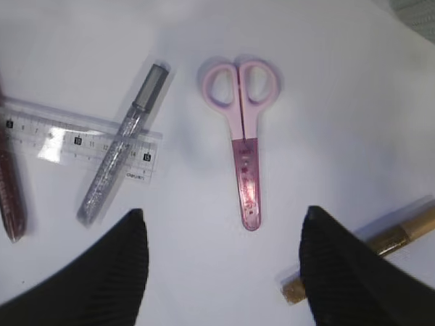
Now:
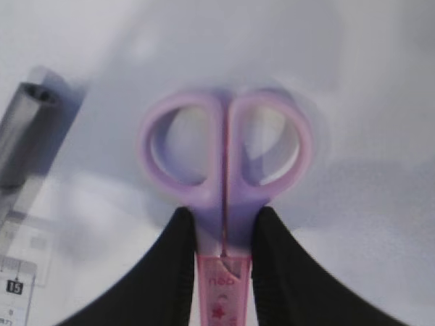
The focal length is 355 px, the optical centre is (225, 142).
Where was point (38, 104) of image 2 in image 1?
[162, 71]
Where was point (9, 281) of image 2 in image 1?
[144, 154]
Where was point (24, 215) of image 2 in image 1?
[147, 131]
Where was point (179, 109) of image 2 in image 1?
[217, 72]
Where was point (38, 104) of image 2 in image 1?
[161, 71]
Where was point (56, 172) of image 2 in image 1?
[163, 109]
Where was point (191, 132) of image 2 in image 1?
[223, 82]
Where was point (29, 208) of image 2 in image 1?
[150, 127]
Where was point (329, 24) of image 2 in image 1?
[277, 29]
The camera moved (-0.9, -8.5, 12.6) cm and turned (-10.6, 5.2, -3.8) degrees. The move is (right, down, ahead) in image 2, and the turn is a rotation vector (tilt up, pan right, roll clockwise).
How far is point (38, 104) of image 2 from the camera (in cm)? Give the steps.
In image 1: (162, 71)
Lens distortion: small
Without the rotation = (162, 71) rotated by (10.6, -5.2, 3.8) degrees = (131, -9)
Disparity in y = -9 - 104 = -113 px
Pixels from centre = -9 - 142 = -151 px
Depth = (focal length * move down - pixels from centre * move ahead) / disparity = (355 * (-8.5) - (-151) * 12.6) / (-113) = (-3017.5 - (-1902.6)) / (-113) = -1114.9 / (-113) = 9.9 cm
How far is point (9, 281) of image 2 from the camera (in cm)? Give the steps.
In image 1: (144, 154)
Lens distortion: small
Without the rotation = (144, 154) rotated by (10.6, -5.2, 3.8) degrees = (110, 81)
Disparity in y = 81 - 281 = -200 px
Pixels from centre = 81 - 142 = -61 px
Depth = (focal length * move down - pixels from centre * move ahead) / disparity = (355 * (-8.5) - (-61) * 12.6) / (-200) = (-3017.5 - (-768.6)) / (-200) = -2248.9 / (-200) = 11.2 cm
